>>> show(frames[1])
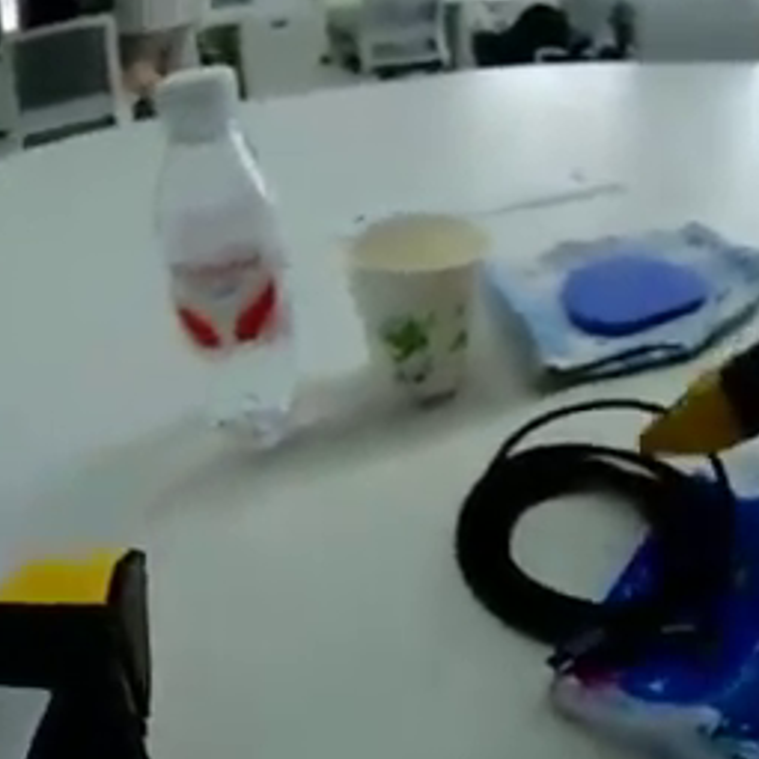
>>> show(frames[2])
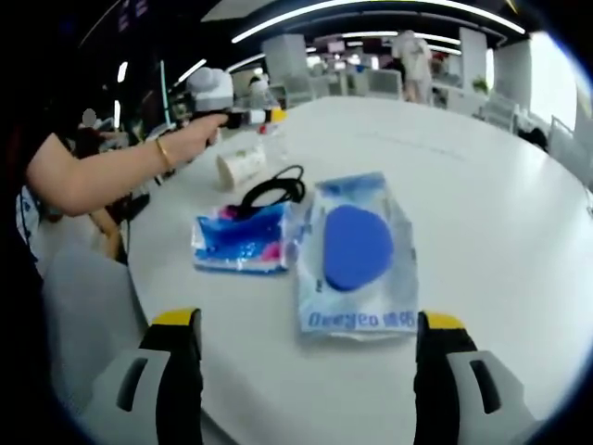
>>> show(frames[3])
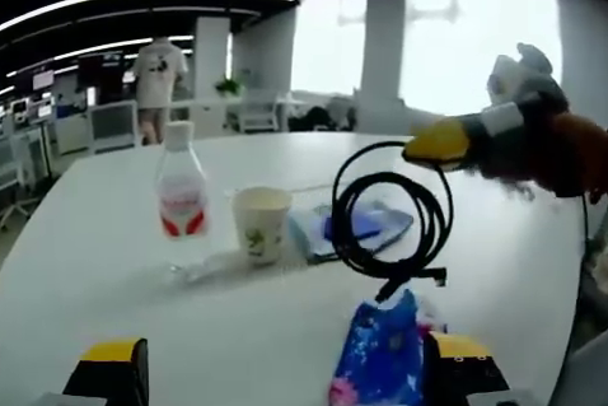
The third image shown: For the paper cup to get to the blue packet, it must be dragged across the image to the right.
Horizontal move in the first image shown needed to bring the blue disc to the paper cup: left.
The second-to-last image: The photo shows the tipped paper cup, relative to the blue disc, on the left.
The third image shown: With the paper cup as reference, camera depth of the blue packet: closer.
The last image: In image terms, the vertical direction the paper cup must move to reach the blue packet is down.
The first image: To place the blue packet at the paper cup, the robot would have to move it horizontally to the left in the image.
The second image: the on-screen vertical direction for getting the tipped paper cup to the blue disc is down
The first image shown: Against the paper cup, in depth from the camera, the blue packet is closer.
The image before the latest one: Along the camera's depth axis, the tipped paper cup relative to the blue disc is farther.
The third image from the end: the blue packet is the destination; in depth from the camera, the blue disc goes closer
